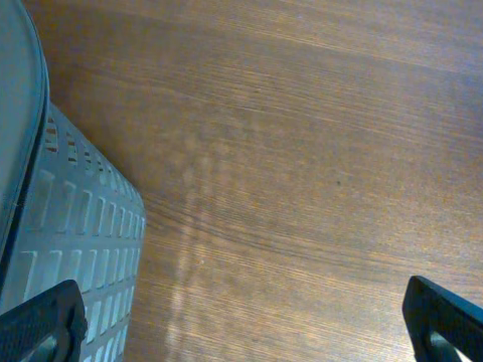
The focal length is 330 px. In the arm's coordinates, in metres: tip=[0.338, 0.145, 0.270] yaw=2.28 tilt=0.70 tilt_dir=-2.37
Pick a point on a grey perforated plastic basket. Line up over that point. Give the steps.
Grey perforated plastic basket: pixel (19, 216)
Where the gripper would land: (258, 271)
Error right in the picture ≈ -0.086 m
Error up in the picture ≈ 0.025 m
Picture right, in the arm's axes = (cos(yaw), sin(yaw)) = (cos(2.28), sin(2.28)) = (-0.651, 0.759)
Picture up, in the arm's axes = (-sin(yaw), cos(yaw)) = (-0.759, -0.651)
Move = error right × picture right + error up × picture up = -0.086 × (-0.651, 0.759) + 0.025 × (-0.759, -0.651) = (0.037, -0.082) m
Target = tip + move = (0.338, 0.145) + (0.037, -0.082) = (0.375, 0.063) m
Length of the move = √(0.037² + (-0.082)²) = 0.090 m
Already lined up (within 0.02 m)? 0.090 ≥ 0.02, so no
